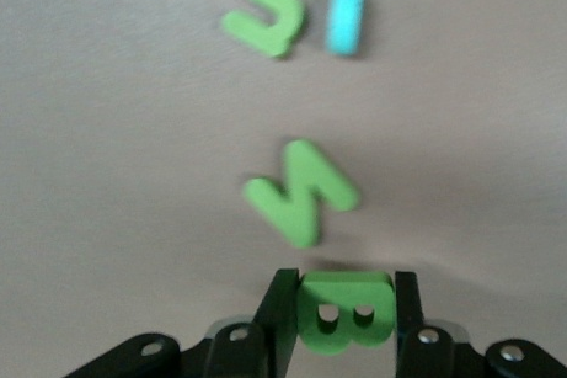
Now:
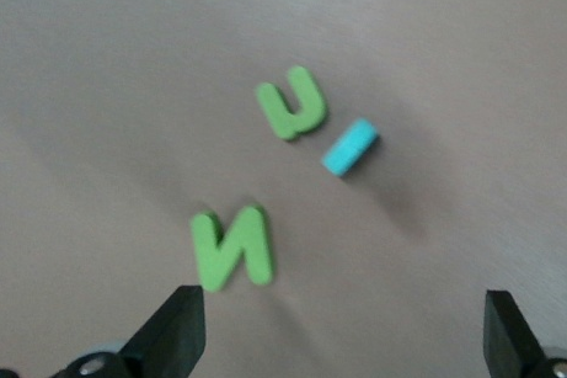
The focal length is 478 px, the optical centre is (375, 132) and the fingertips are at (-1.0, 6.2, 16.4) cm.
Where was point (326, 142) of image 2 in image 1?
[321, 32]
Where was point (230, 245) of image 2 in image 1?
[298, 190]
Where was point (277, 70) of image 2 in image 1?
out of view
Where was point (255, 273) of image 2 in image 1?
[339, 201]
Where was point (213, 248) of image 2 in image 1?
[284, 204]
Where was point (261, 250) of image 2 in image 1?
[329, 175]
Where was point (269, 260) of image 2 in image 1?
[344, 178]
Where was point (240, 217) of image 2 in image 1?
[288, 158]
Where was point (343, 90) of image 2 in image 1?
out of view
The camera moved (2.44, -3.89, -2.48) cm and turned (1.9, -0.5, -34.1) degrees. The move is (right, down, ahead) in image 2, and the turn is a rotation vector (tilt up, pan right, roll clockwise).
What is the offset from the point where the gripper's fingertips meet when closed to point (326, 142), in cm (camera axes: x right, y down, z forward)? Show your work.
In image 1: (321, 32)
Lens distortion: small
Corrected for the turn = (321, 32) rotated by (-1.9, 0.5, 34.1) degrees = (386, 36)
Parallax in y = 36 − 142 = -106 px
Pixels from centre = 36 − 132 = -96 px
Depth = (focal length × move down − pixels from centre × move ahead) ÷ parallax = (478 × (-3.89) − (-96) × (-2.48)) ÷ (-106) = (-1859.42 − 238.08) ÷ (-106) = -2097.5 ÷ (-106) = 19.8 cm
Right of the camera = (x − centre x) × depth ÷ focal length = (326 − 375) × 19.8 ÷ 478 = -2.0 cm
Down from the camera = (y − centre y) × depth ÷ focal length = (142 − 132) × 19.8 ÷ 478 = 0.4 cm
Offset = (right, down, depth) − fingertips = (-2.0, 0.4, 19.8) − (-1.0, 6.2, 16.4) = (-1.0, -5.8, 3.4) cm
Between the fingers? no
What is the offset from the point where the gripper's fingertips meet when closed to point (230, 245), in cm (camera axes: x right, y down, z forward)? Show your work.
In image 1: (298, 190)
Lens distortion: small
Corrected for the turn = (298, 190) rotated by (-1.9, 0.5, 34.1) degrees = (278, 153)
Parallax in y = 153 − 245 = -92 px
Pixels from centre = 153 − 132 = 21 px
Depth = (focal length × move down − pixels from centre × move ahead) ÷ parallax = (478 × (-3.89) − 21 × (-2.48)) ÷ (-92) = (-1859.42 − (-52.08)) ÷ (-92) = -1807.34 ÷ (-92) = 19.6 cm
Right of the camera = (x − centre x) × depth ÷ focal length = (230 − 375) × 19.6 ÷ 478 = -5.9 cm
Down from the camera = (y − centre y) × depth ÷ focal length = (245 − 132) × 19.6 ÷ 478 = 4.6 cm
Offset = (right, down, depth) − fingertips = (-5.9, 4.6, 19.6) − (-1.0, 6.2, 16.4) = (-4.9, -1.6, 3.2) cm
Between the fingers? no
